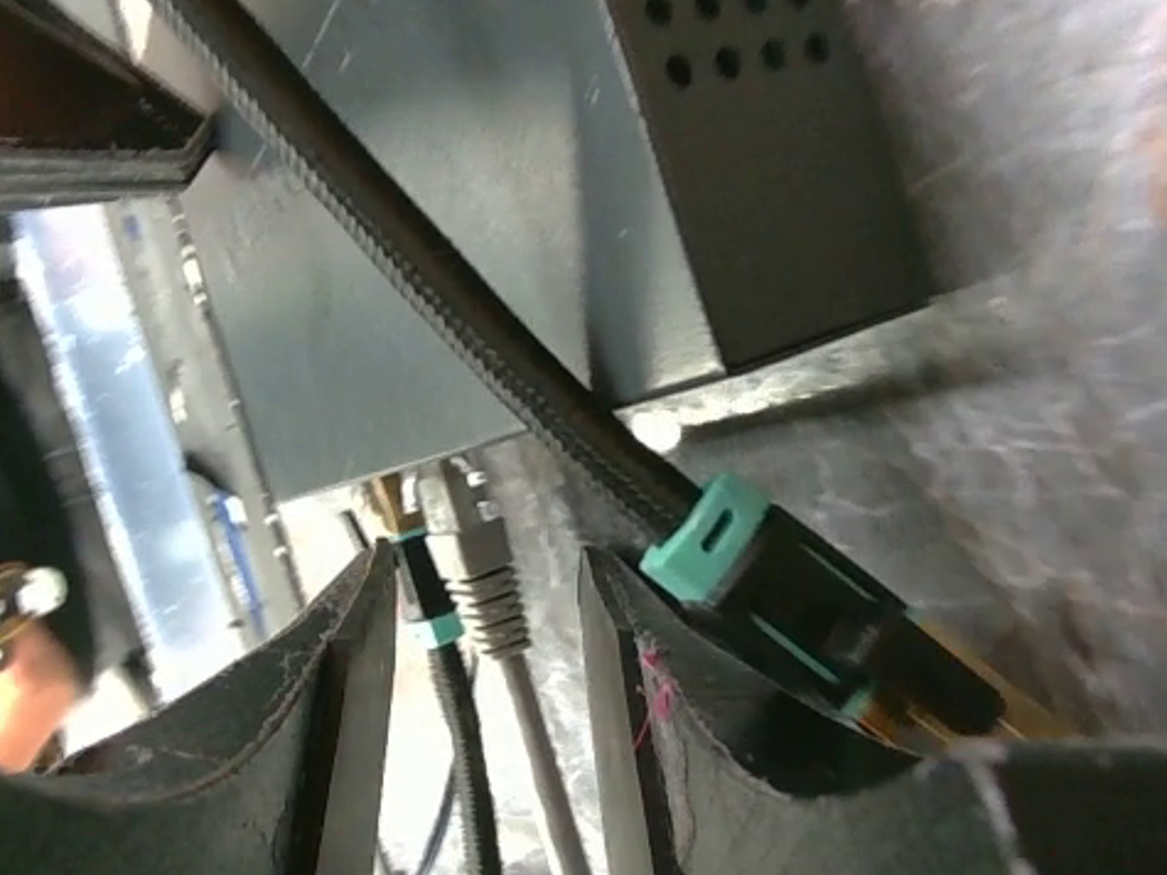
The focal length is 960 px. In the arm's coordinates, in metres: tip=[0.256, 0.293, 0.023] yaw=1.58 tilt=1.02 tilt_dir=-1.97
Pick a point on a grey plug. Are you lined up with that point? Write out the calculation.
Grey plug: pixel (492, 571)
Spot straight below the gripper: (491, 578)
Offset right in the image ≈ -0.002 m
Offset up in the image ≈ -0.002 m
Image right, in the arm's axes = (cos(yaw), sin(yaw)) = (cos(1.58), sin(1.58)) = (-0.009, 1.000)
Image up, in the arm's axes = (-sin(yaw), cos(yaw)) = (-1.000, -0.009)
Move = offset right × image right + offset up × image up = -0.002 × (-0.009, 1.000) + (-0.002) × (-1.000, -0.009) = (0.002, -0.002) m
Target = tip + move = (0.256, 0.293) + (0.002, -0.002) = (0.258, 0.291) m
Distance to move = √(0.002² + (-0.002)²) = 0.003 m
Lined up (within 0.02 m)? 0.003 < 0.02, so yes
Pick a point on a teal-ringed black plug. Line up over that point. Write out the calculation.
Teal-ringed black plug: pixel (426, 591)
Spot straight below the gripper: (491, 578)
Offset right in the image ≈ -0.022 m
Offset up in the image ≈ -0.018 m
Image right, in the arm's axes = (cos(yaw), sin(yaw)) = (cos(1.58), sin(1.58)) = (-0.009, 1.000)
Image up, in the arm's axes = (-sin(yaw), cos(yaw)) = (-1.000, -0.009)
Move = offset right × image right + offset up × image up = -0.022 × (-0.009, 1.000) + (-0.018) × (-1.000, -0.009) = (0.018, -0.022) m
Target = tip + move = (0.256, 0.293) + (0.018, -0.022) = (0.274, 0.271) m
Distance to move = √(0.018² + (-0.022)²) = 0.028 m
Lined up before moving (within 0.02 m)? 0.028 ≥ 0.02, so no
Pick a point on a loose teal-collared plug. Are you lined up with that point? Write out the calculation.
Loose teal-collared plug: pixel (802, 620)
Spot straight below the gripper: (491, 578)
Offset right in the image ≈ 0.059 m
Offset up in the image ≈ 0.034 m (as if seen from straight overhead; perspective puts the point's pixel below the landing spot)
Image right, in the arm's axes = (cos(yaw), sin(yaw)) = (cos(1.58), sin(1.58)) = (-0.009, 1.000)
Image up, in the arm's axes = (-sin(yaw), cos(yaw)) = (-1.000, -0.009)
Move = offset right × image right + offset up × image up = 0.059 × (-0.009, 1.000) + 0.034 × (-1.000, -0.009) = (-0.035, 0.059) m
Target = tip + move = (0.256, 0.293) + (-0.035, 0.059) = (0.221, 0.352) m
Distance to move = √((-0.035)² + 0.059²) = 0.069 m
Lined up (within 0.02 m)? 0.069 ≥ 0.02, so no
